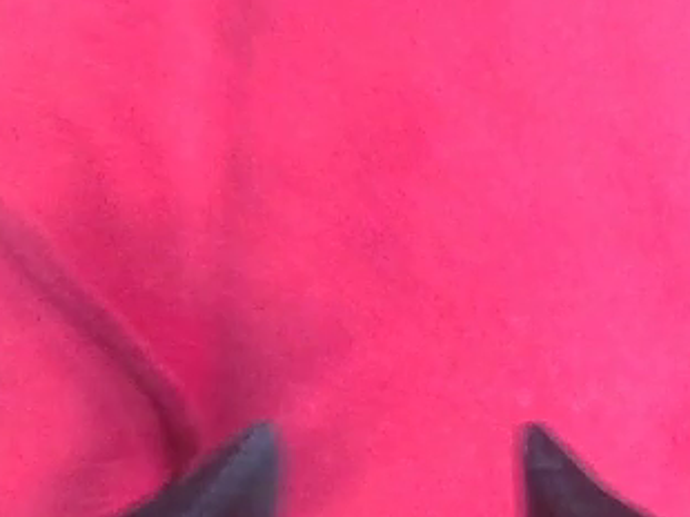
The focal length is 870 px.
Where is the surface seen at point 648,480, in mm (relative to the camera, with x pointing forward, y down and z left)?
(213, 57, -78)

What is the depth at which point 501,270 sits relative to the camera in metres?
0.199

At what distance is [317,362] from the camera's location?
194mm

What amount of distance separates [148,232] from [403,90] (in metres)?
0.061

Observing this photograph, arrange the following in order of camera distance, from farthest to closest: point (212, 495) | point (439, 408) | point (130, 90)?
point (439, 408) > point (130, 90) > point (212, 495)

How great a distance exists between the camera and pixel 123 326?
187mm

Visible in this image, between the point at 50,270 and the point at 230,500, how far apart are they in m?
0.092

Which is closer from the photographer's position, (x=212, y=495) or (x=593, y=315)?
(x=212, y=495)

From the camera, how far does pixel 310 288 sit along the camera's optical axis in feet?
0.628

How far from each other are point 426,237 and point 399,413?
41 millimetres

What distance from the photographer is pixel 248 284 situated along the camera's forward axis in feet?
0.619

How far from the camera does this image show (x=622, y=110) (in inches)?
7.76

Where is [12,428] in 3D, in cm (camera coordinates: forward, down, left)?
(18.6, 3.6, 6.9)

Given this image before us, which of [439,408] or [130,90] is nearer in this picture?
[130,90]

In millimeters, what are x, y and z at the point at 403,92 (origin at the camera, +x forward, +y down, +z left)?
(189, -35, -13)

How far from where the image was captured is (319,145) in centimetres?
18.7

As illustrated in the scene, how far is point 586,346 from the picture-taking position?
0.205m

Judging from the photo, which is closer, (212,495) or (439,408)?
(212,495)

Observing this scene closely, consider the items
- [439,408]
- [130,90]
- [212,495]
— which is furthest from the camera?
[439,408]

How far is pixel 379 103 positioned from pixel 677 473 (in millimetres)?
120

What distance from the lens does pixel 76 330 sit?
18.5 cm

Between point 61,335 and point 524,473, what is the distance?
10.9cm

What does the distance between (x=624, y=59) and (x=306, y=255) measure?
0.276 feet
